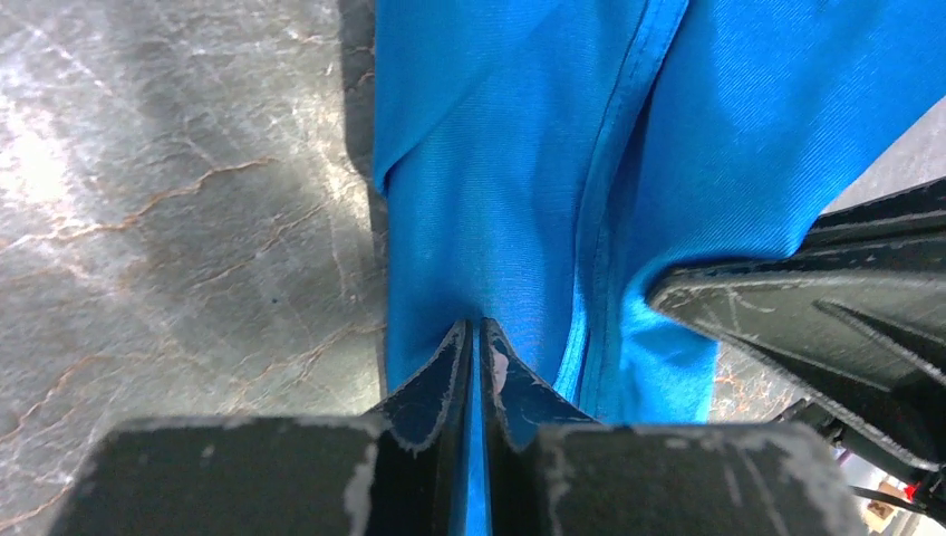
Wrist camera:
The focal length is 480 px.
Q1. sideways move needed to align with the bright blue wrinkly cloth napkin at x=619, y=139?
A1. 0.041 meters to the right

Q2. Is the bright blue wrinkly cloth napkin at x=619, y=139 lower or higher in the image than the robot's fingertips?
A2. higher

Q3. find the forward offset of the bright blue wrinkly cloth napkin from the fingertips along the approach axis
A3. 0.033 meters

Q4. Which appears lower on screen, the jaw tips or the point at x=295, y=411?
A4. the point at x=295, y=411

